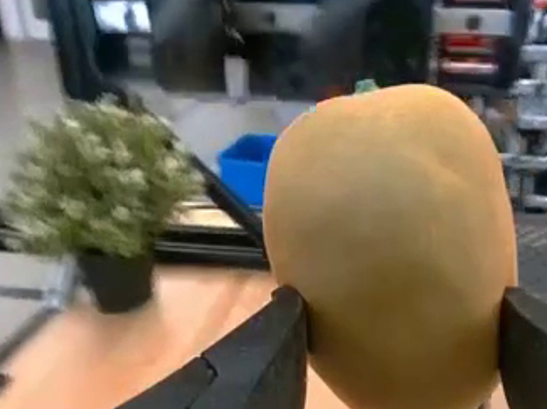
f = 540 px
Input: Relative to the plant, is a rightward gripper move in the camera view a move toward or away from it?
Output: Away from
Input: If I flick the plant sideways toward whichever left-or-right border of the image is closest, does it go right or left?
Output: Left
